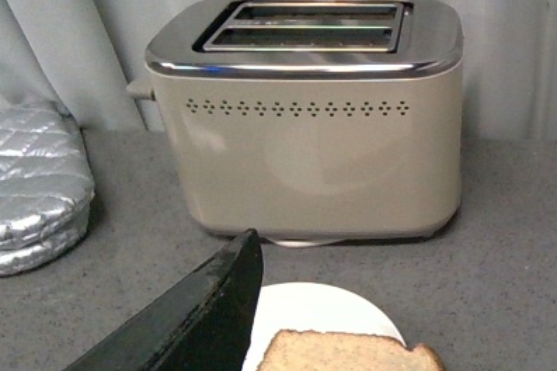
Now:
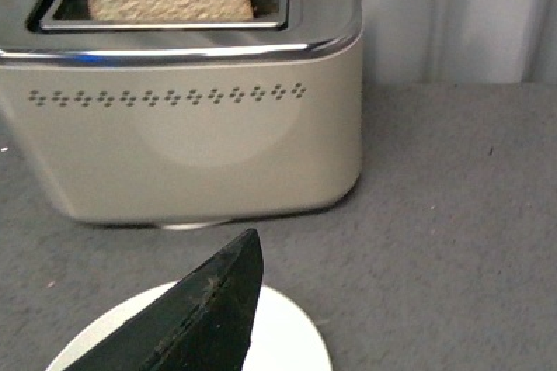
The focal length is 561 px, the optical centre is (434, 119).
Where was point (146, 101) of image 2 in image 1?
[274, 112]
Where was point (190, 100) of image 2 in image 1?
[309, 112]
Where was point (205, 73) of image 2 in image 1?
[324, 87]
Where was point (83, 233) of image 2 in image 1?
[210, 243]
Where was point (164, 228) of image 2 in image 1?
[277, 243]
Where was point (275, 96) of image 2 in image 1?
[382, 112]
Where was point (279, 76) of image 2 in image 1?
[386, 93]
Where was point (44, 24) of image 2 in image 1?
[205, 47]
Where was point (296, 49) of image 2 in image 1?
[402, 69]
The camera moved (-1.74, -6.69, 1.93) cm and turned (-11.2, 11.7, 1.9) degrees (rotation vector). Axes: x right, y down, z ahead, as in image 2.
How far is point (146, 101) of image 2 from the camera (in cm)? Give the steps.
Match in image 1: (274, 112)
Lens distortion: small
Corrected for the turn = (274, 112) rotated by (11.2, -11.7, -1.9) degrees = (133, 3)
Shift in y = 3 - 101 = -98 px
Pixels from centre = 3 - 119 = -116 px
Depth = (focal length * move down - pixels from centre * move ahead) / shift = (561 * (-6.69) - (-116) * 1.93) / (-98) = (-3753.09 - (-223.88)) / (-98) = -3529.21 / (-98) = 36.0 cm
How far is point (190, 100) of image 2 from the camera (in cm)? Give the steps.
Match in image 1: (309, 112)
Lens distortion: small
Corrected for the turn = (309, 112) rotated by (11.2, -11.7, -1.9) degrees = (174, 2)
Shift in y = 2 - 100 = -98 px
Pixels from centre = 2 - 119 = -117 px
Depth = (focal length * move down - pixels from centre * move ahead) / shift = (561 * (-6.69) - (-117) * 1.93) / (-98) = (-3753.09 - (-225.81)) / (-98) = -3527.28 / (-98) = 36.0 cm
